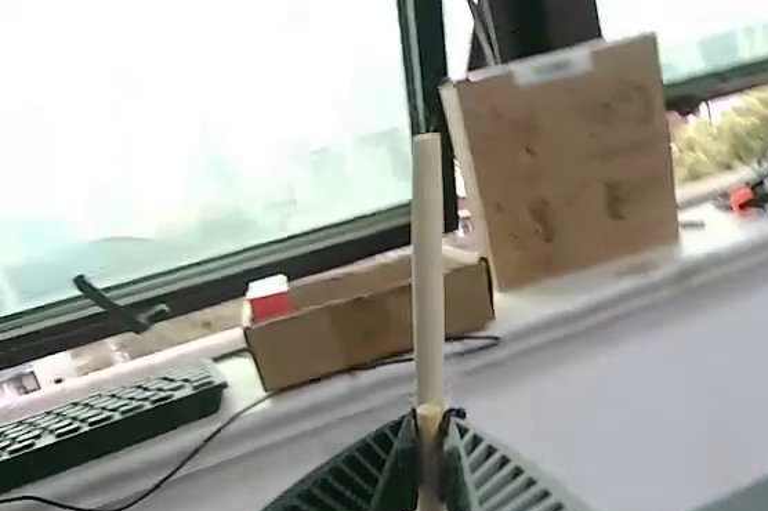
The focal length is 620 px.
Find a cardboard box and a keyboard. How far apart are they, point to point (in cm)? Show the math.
Cardboard box: pixel (560, 134), depth ≈ 56.2 cm
Keyboard: pixel (47, 442), depth ≈ 41.9 cm
Gap in the image plane ≈ 44.7 cm
Depth gap = 56.2 − 41.9 = 14.3 cm
Distance = √(gap in the image plane² + depth gap²) = √(44.7² + 14.3²) = 46.9 cm
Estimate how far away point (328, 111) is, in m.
0.722
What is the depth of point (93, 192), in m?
0.673
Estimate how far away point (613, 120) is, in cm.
57.1
